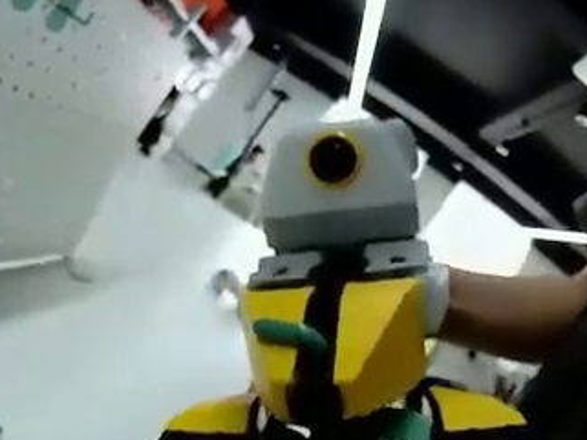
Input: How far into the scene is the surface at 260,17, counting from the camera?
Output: ~14.6 feet
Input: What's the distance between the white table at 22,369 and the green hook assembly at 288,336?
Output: ~1.3 feet
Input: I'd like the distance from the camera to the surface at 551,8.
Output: ~6.1 feet
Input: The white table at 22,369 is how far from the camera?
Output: ~1.0 feet
